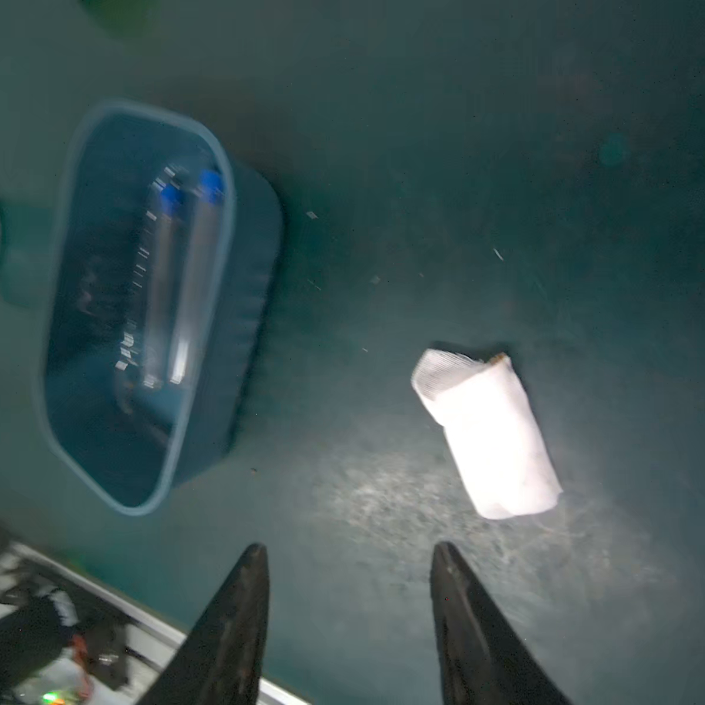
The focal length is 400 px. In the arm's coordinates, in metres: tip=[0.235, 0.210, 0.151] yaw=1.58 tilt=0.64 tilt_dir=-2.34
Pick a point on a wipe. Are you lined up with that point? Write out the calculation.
Wipe: at (486, 433)
Going straight down, the gripper lands at: (469, 439)
Offset right in the image ~ 0.008 m
Offset up in the image ~ 0.003 m
Image right, in the arm's axes = (cos(yaw), sin(yaw)) = (cos(1.58), sin(1.58)) = (-0.009, 1.000)
Image up, in the arm's axes = (-sin(yaw), cos(yaw)) = (-1.000, -0.009)
Move = offset right * image right + offset up * image up = 0.008 * (-0.009, 1.000) + 0.003 * (-1.000, -0.009) = (-0.003, 0.008) m
New position = tip + move = (0.235, 0.210) + (-0.003, 0.008) = (0.232, 0.218) m
Distance to move = sqrt((-0.003)**2 + 0.008**2) = 0.009 m
Lined up (within 0.02 m)? 0.009 < 0.02, so yes
